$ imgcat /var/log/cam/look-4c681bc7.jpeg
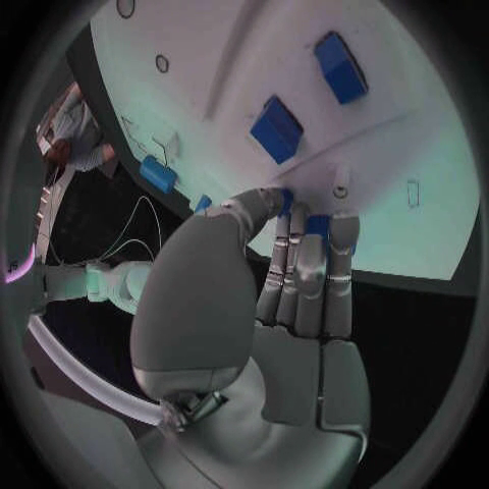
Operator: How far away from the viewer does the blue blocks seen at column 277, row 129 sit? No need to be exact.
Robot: 0.05 m.
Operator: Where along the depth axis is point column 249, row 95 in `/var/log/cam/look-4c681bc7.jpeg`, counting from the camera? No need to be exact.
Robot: 0.06 m.
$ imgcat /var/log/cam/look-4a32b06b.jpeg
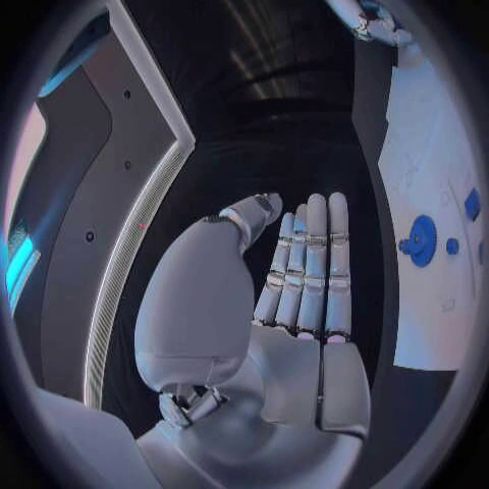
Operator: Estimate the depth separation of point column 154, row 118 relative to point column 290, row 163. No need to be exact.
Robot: 0.25 m.
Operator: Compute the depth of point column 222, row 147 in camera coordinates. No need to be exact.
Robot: 1.27 m.
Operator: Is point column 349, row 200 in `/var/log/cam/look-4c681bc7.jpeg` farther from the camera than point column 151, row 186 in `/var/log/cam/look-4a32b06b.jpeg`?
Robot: Nope.
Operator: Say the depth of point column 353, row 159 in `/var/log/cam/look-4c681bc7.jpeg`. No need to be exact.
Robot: 0.06 m.
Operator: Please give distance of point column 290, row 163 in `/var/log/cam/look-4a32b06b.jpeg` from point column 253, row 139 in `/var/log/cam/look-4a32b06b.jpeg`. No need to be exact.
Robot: 0.47 m.
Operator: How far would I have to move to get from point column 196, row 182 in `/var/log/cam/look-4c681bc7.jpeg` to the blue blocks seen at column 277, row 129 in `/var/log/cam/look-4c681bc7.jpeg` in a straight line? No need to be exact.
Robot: 0.17 m.
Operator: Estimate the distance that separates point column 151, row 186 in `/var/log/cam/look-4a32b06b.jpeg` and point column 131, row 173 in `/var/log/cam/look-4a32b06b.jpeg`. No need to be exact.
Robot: 0.25 m.
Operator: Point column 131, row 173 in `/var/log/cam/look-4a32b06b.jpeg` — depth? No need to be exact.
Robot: 1.07 m.
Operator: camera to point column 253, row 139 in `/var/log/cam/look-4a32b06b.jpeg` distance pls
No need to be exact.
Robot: 1.12 m.
